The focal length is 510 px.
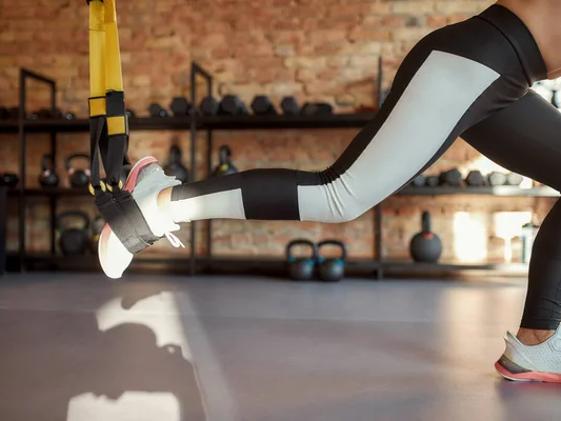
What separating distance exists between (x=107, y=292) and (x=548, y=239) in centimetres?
233

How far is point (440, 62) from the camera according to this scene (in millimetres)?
1026

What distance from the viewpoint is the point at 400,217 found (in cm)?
397

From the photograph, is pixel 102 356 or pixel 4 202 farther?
pixel 4 202

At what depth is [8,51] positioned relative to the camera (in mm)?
4457

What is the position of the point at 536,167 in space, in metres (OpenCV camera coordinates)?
(0.62, -0.10, 1.23)

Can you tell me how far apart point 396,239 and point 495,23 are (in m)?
3.06

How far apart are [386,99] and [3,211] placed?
336cm

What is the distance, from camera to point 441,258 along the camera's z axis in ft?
12.9

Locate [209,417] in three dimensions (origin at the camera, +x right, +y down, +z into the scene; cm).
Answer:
(-14, 42, 104)

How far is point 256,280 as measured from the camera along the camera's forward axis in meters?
3.50

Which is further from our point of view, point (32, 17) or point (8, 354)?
point (32, 17)

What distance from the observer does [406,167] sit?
1.03m

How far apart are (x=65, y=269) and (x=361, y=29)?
3.04m

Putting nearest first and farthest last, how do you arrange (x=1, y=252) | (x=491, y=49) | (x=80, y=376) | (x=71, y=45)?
(x=491, y=49) → (x=80, y=376) → (x=1, y=252) → (x=71, y=45)

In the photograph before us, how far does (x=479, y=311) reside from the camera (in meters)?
2.35

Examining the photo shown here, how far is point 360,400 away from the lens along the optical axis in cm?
113

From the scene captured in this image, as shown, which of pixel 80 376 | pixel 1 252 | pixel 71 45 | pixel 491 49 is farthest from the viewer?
pixel 71 45

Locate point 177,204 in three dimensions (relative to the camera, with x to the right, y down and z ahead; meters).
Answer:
(-0.23, -0.01, 1.14)

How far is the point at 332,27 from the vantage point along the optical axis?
13.4 feet

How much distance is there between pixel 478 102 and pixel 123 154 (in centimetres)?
78

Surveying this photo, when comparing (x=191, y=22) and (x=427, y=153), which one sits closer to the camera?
(x=427, y=153)

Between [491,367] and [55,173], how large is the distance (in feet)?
11.5
